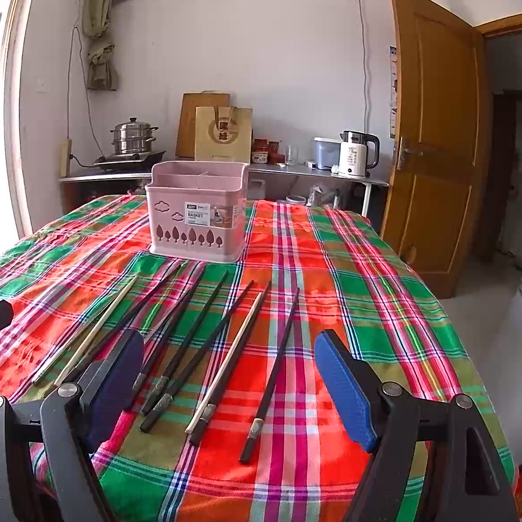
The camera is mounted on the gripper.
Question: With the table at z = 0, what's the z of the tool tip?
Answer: 97 mm

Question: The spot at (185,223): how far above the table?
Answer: 52 mm

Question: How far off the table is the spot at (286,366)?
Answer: 0 mm

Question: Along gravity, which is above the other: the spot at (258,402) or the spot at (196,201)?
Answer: the spot at (196,201)

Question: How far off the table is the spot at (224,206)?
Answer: 84 mm

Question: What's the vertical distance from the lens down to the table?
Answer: 188 mm

